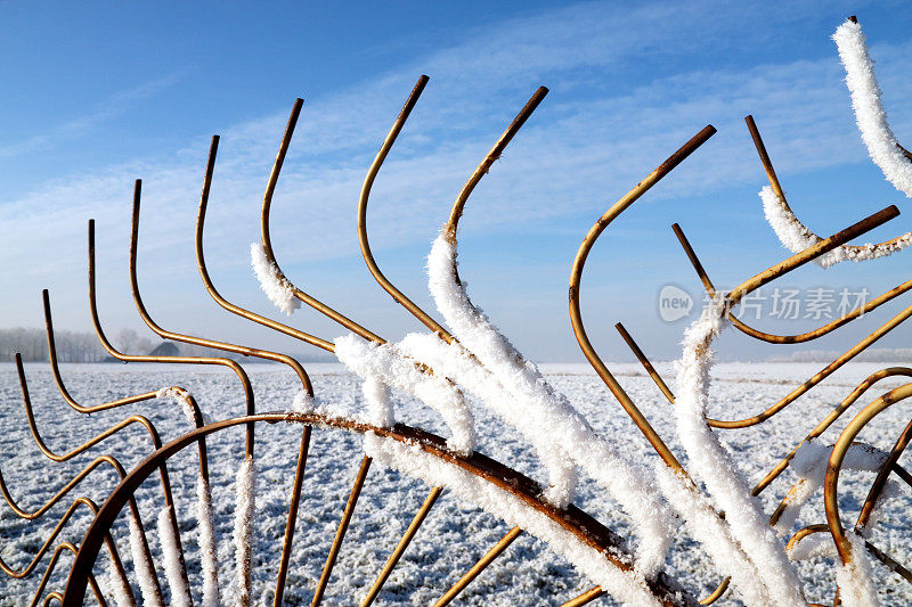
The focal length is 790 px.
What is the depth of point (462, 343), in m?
0.704
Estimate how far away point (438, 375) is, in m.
0.726
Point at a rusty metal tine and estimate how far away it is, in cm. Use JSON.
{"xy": [579, 276], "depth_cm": 67.1}
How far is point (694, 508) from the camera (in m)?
0.661
